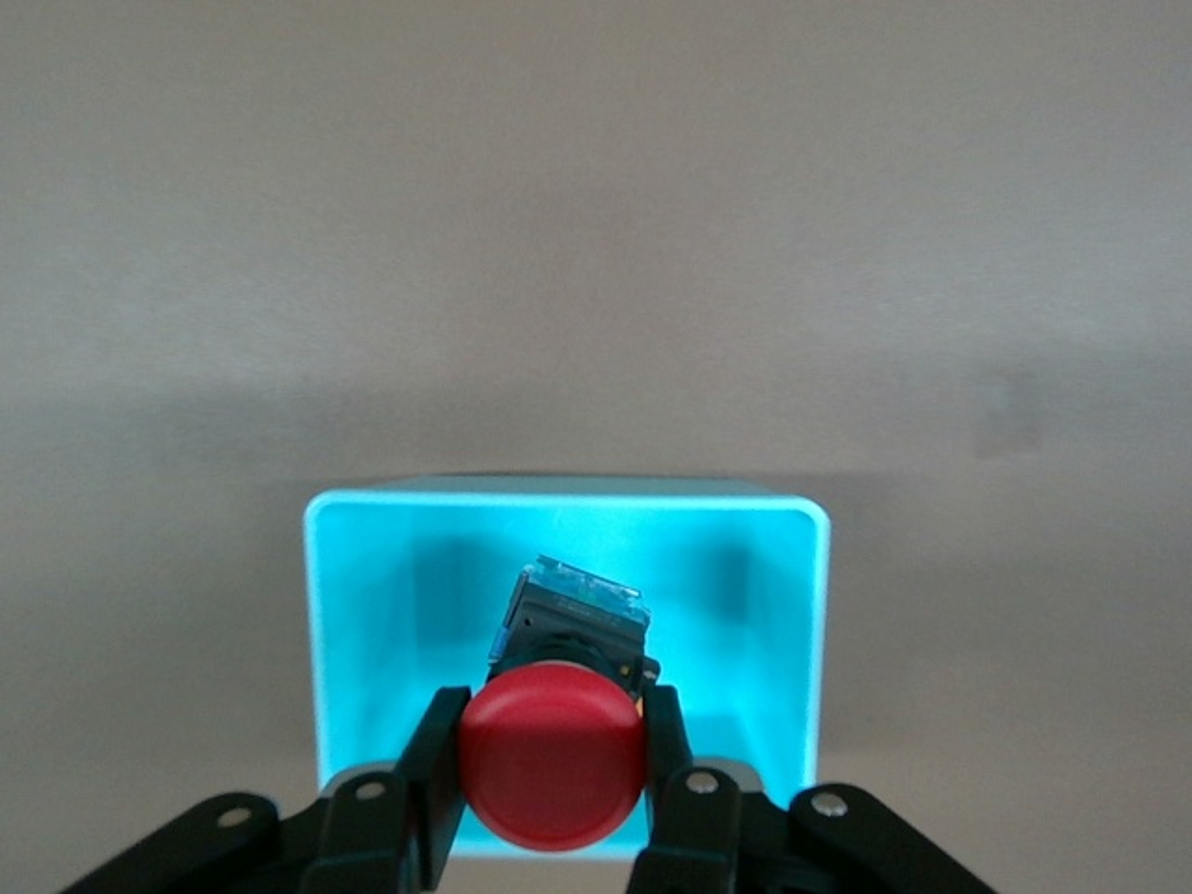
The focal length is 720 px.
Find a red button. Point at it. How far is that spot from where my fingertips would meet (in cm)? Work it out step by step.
Where the fingertips would meet: at (556, 728), depth ≈ 16.4 cm
Red button: at (552, 736), depth ≈ 13.9 cm
Forward = object depth - fingertip depth = 13.9 - 16.4 = -2.5 cm
Right of the fingertips ≈ 0.1 cm
Down from the fingertips ≈ -0.8 cm
Distance = √(forward² + right² + down²) = √((-2.5)² + 0.1² + (-0.8)²) = 2.6 cm
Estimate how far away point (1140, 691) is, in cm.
27.4
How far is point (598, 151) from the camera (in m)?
0.247
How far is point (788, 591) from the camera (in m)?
0.221
